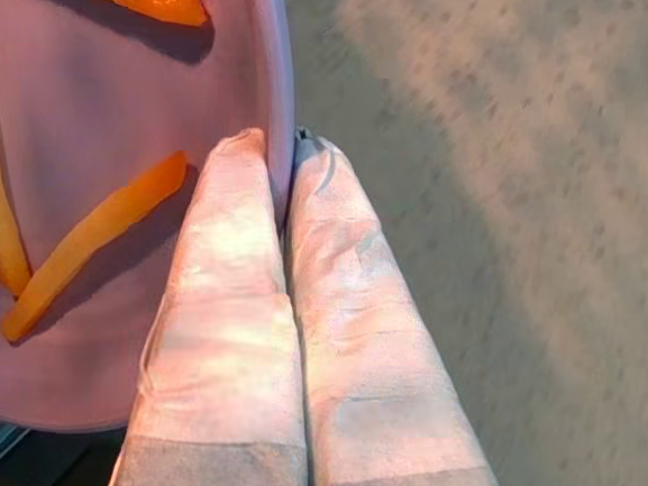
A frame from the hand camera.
1. Measure how far pixel 32,75 and the pale counter at 605,129 are from each other. Answer in cm.
about 14.7cm
2. How far does pixel 640,370 sit from pixel 376,80, in cm?
about 11.2cm
3. Would you say pixel 640,370 or pixel 32,75 is farther from the camera?
pixel 640,370
4. does the pale counter at 605,129 exceed 35cm in distance from the camera
no
5. What's the camera depth reading for pixel 376,80, in cm?
about 20.6cm
6. Out of pixel 84,44 and pixel 571,416, which is closer in?
pixel 84,44
